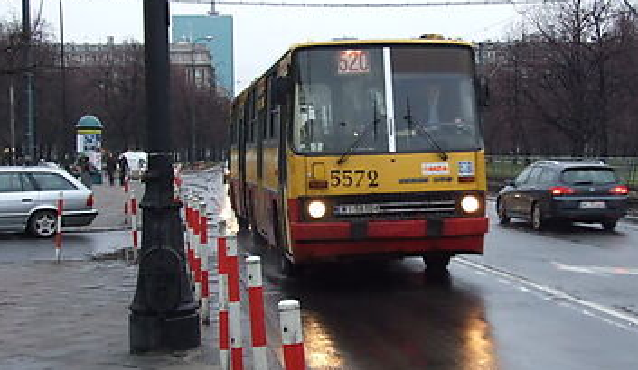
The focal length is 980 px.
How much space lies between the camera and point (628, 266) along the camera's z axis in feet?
47.6

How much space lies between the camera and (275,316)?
10.7 m

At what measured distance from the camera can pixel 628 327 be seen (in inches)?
364

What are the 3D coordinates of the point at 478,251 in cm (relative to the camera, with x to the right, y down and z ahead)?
(204, 86, 1247)

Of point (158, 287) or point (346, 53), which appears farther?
point (346, 53)

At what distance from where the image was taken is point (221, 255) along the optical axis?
272 inches

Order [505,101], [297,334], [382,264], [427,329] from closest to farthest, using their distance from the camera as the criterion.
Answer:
[297,334], [427,329], [382,264], [505,101]

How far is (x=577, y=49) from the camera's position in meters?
54.2

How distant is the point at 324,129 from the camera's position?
39.9 feet

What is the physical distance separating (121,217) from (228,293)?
22521 millimetres

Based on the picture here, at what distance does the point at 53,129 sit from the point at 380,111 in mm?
61269

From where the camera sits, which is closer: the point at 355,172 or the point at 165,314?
the point at 165,314

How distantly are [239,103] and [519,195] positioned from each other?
7.06 metres

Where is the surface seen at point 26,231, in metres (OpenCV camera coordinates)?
(-6.42, 1.04, 22.16)

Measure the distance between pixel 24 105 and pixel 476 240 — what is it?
53.1 m

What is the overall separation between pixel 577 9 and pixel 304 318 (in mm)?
47571

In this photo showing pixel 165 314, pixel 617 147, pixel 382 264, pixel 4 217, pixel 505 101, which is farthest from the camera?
pixel 617 147

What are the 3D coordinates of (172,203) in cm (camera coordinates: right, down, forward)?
(-121, 15, 828)

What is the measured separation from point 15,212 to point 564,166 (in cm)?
1218

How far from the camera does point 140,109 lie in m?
72.9

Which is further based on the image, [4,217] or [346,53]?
[4,217]

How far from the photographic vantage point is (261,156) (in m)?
15.8

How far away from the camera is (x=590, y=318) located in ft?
32.2
